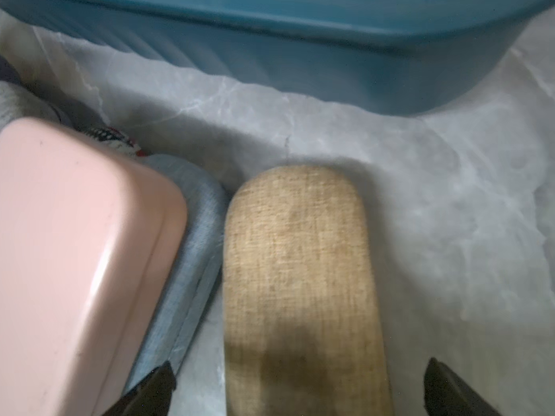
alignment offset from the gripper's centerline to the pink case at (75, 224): Left: 2.7in, up: 2.0in
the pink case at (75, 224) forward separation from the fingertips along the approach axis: 0.5in
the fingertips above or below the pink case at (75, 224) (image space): Below
